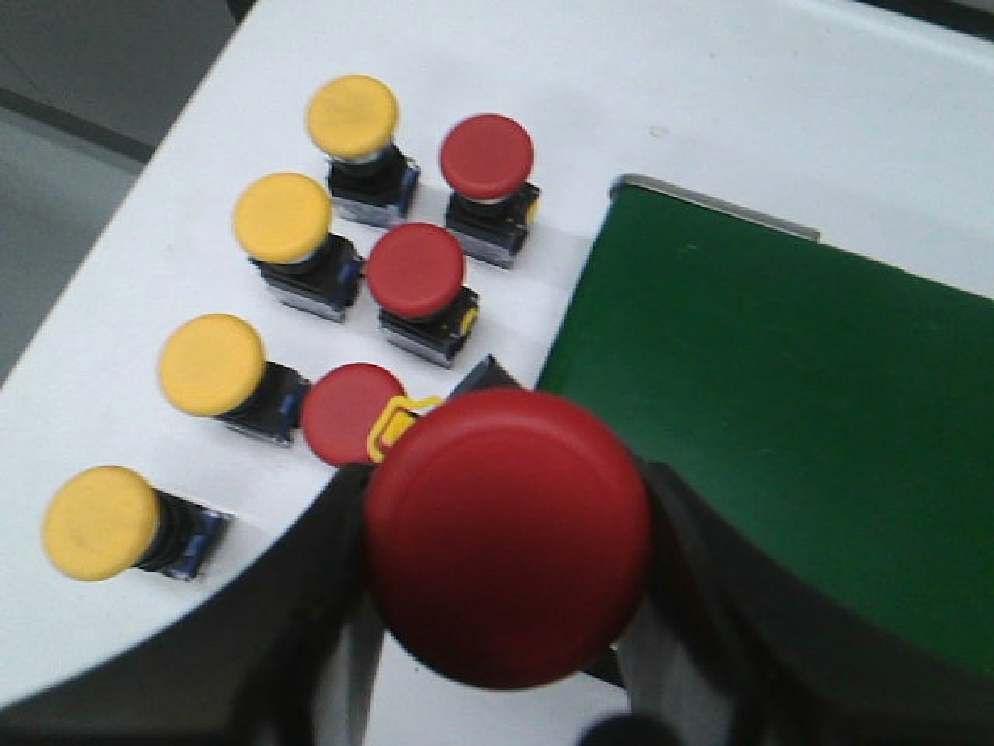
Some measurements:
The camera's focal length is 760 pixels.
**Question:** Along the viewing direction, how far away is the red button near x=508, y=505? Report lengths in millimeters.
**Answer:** Approximately 100 mm.

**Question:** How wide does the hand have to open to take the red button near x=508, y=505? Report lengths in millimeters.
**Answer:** 38 mm, roughly.

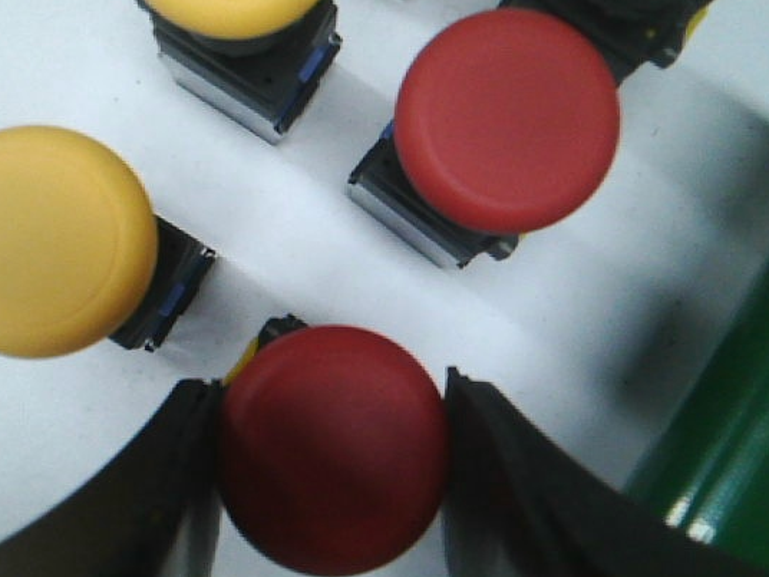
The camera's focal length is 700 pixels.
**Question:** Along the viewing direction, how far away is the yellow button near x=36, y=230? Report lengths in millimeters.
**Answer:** Approximately 113 mm.

